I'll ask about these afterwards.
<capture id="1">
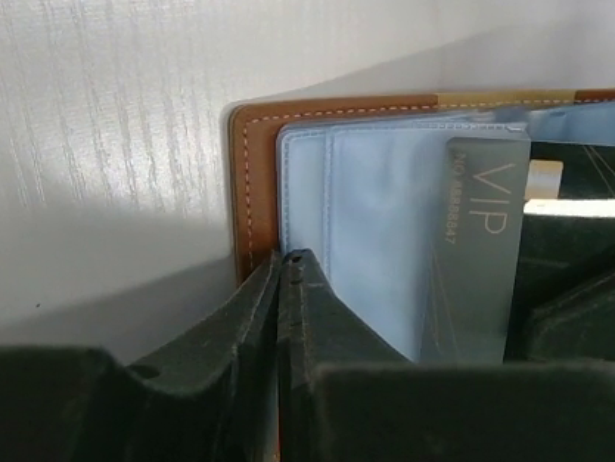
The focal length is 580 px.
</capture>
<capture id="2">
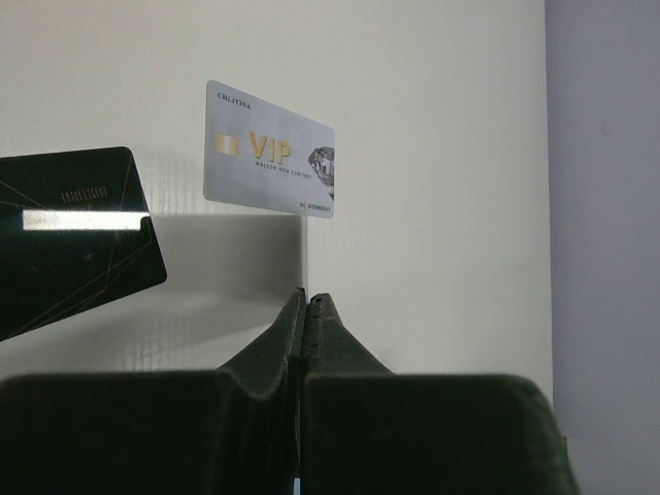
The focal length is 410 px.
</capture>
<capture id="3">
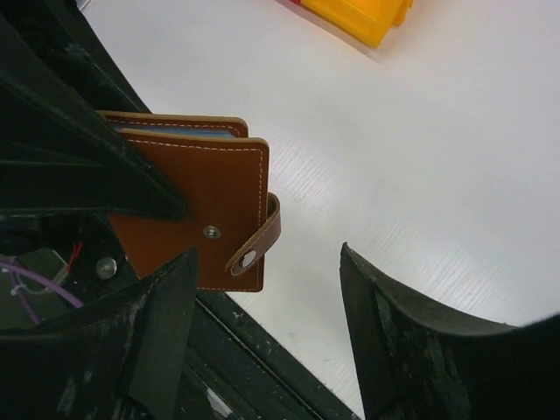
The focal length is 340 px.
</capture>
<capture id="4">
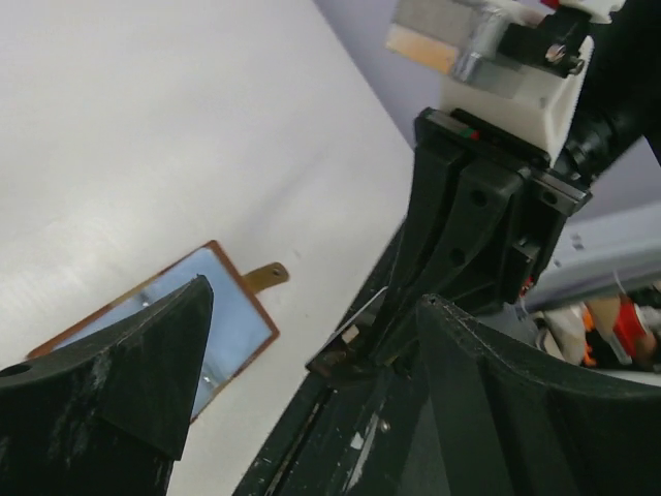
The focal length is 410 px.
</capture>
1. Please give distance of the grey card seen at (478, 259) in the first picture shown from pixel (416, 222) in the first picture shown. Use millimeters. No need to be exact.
approximately 20 mm
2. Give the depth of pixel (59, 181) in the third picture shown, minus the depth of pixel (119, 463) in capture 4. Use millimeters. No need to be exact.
50 mm
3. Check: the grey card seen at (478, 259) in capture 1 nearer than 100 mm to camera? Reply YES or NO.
NO
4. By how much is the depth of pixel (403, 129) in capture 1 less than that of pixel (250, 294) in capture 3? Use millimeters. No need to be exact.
273 mm
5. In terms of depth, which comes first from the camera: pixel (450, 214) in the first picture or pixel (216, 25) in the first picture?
pixel (216, 25) in the first picture
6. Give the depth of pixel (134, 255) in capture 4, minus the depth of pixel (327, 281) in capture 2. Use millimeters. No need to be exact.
71 mm
